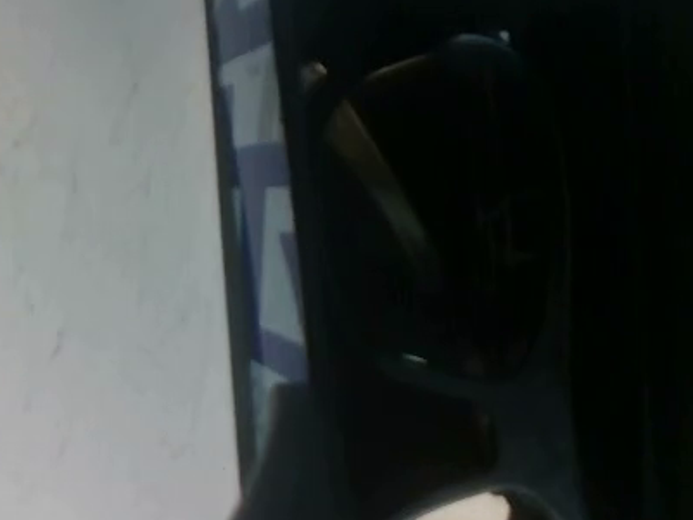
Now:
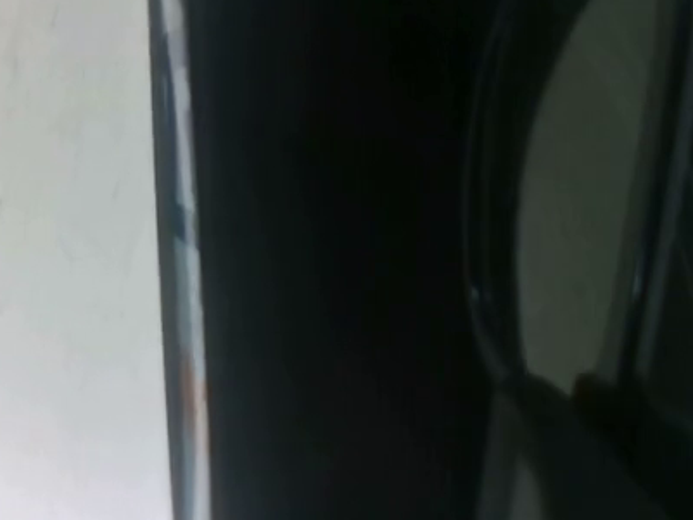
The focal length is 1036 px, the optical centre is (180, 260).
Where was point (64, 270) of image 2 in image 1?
[130, 400]
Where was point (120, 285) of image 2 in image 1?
[189, 412]
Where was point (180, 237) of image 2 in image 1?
[251, 357]
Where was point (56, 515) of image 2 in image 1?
out of view
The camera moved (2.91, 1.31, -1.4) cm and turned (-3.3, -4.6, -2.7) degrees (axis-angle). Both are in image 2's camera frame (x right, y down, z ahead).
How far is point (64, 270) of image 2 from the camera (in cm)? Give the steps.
Match in image 1: (130, 400)
Lens distortion: small
With the camera's turn undone = (130, 400) rotated by (3.3, 4.6, 2.7) degrees = (208, 339)
Shift in x = 208 - 64 = 144 px
Pixels from centre = 208 - 180 = 28 px
Depth = (focal length * move right - pixels from centre * move ahead) / shift = (1036 * 2.91 - 28 * (-1.4)) / 144 = (3014.76 - (-39.2)) / 144 = 3053.96 / 144 = 21.2 cm
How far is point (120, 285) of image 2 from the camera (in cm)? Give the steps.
Match in image 1: (189, 412)
Lens distortion: small
With the camera's turn undone = (189, 412) rotated by (3.3, 4.6, 2.7) degrees = (266, 354)
Shift in x = 266 - 120 = 146 px
Pixels from centre = 266 - 180 = 86 px
Depth = (focal length * move right - pixels from centre * move ahead) / shift = (1036 * 2.91 - 86 * (-1.4)) / 146 = (3014.76 - (-120.4)) / 146 = 3135.16 / 146 = 21.5 cm
